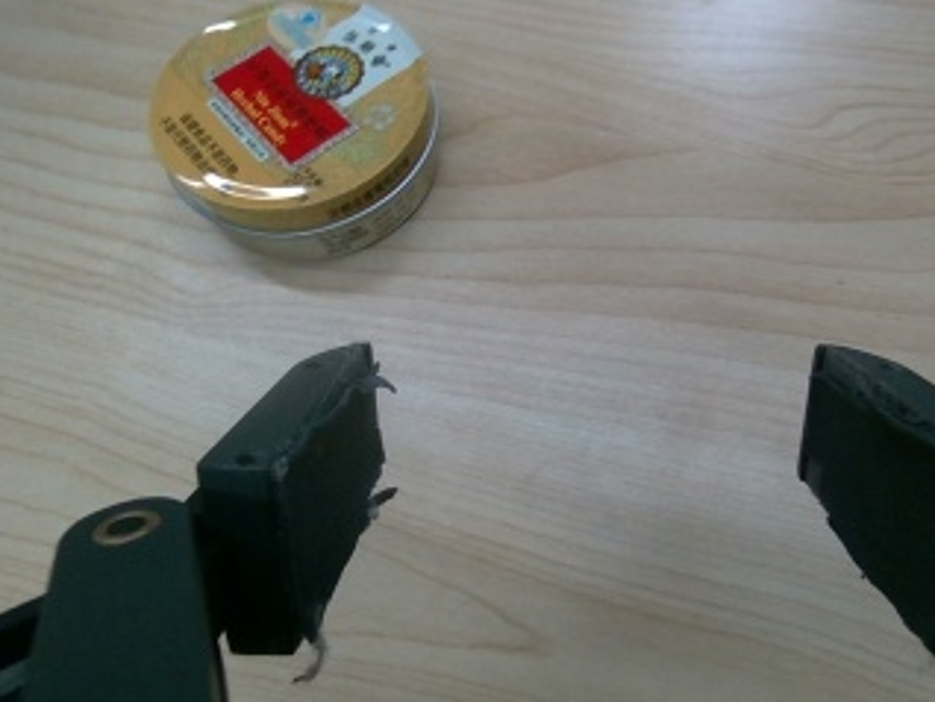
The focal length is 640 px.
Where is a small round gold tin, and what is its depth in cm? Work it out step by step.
Location: (292, 101)
Edge pixels: (151, 129), (436, 129)
Span in pixels = 436 − 151 = 285 px
Physical span ≈ 6.8 cm
Distance = focal length × physical span / span in pixels = 640 × 6.8 / 285 = 15.3 cm
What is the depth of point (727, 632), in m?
0.131
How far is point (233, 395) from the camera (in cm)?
15.2
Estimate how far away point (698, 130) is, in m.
0.181
